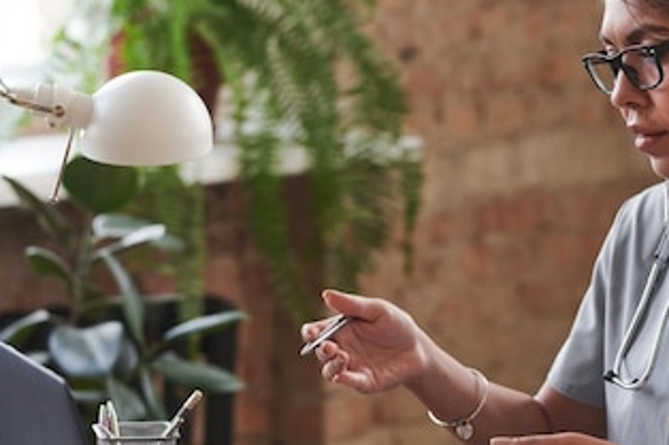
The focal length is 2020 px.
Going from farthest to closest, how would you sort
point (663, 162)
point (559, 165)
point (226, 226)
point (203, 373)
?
point (559, 165) > point (226, 226) > point (203, 373) > point (663, 162)

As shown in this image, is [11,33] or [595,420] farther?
[11,33]

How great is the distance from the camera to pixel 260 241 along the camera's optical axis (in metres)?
3.35

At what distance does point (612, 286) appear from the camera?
2.39 m

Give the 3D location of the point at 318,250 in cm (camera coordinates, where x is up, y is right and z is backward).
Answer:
(-5, -3, -346)

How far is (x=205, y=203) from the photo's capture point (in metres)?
3.51

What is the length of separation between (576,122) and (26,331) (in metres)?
1.61

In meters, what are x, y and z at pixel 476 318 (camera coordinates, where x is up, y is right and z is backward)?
(-0.19, 0.28, -4.02)

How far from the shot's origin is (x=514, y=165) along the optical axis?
408 cm

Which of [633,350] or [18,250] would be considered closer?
[633,350]

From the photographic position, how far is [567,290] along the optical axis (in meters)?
4.25

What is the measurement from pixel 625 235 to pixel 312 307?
3.62 feet

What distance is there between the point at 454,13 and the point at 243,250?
2.23ft

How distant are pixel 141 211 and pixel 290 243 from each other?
44cm

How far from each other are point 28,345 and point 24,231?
268mm

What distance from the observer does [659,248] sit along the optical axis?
233 centimetres

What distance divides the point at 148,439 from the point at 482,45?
2.04 metres

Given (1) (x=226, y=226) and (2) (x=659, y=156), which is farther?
(1) (x=226, y=226)

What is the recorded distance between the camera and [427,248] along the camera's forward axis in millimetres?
3877

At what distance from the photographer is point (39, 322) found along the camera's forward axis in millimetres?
3017

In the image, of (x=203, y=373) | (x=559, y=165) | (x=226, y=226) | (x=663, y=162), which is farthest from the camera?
(x=559, y=165)

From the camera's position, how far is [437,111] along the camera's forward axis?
12.8 ft

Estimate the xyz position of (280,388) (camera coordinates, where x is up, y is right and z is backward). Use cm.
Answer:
(-30, -10, -367)
